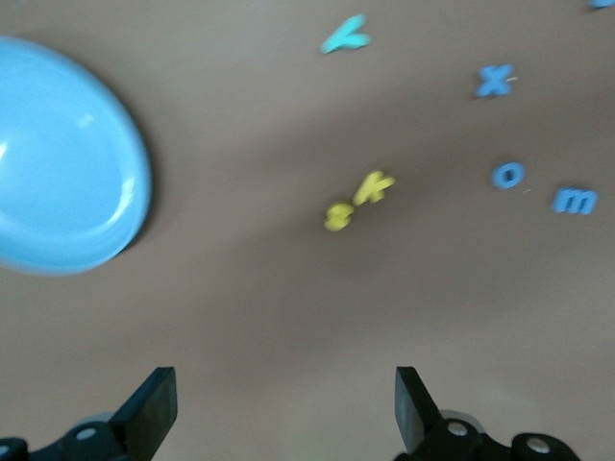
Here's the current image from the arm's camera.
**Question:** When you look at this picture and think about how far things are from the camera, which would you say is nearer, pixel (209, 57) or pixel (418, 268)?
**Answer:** Pixel (209, 57)

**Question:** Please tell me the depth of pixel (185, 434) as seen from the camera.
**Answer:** 47.3 centimetres

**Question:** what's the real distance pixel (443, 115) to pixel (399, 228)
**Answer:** 11.2 centimetres

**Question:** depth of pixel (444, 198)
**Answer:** 36.3 centimetres

